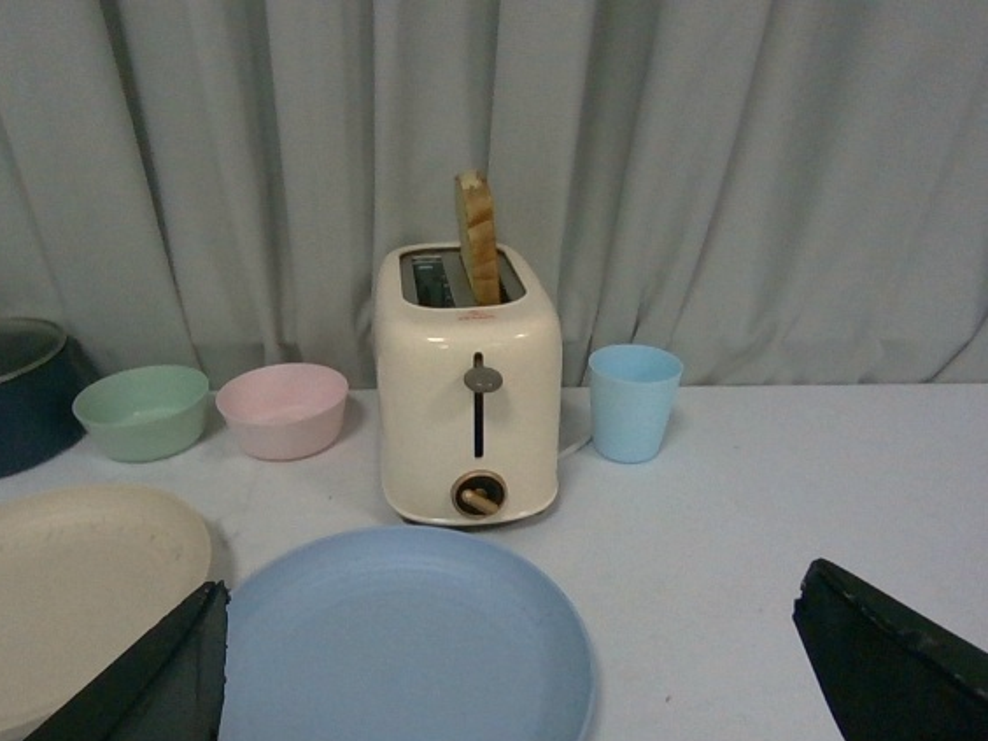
how much do i slide the jaws over and up or down so they're lined up on the blue plate seen at (410, 673)
Report lengths in m. Leave out the unit. Count right and down as positive.
[-0.019, 0.254]
What's the camera depth reading for the blue plate seen at (410, 673) in m? Leave out the unit.
0.402
How far forward is the cream toaster seen at (468, 372), measured from the fingertips along where the gripper points in m? Leave out the unit.
0.333
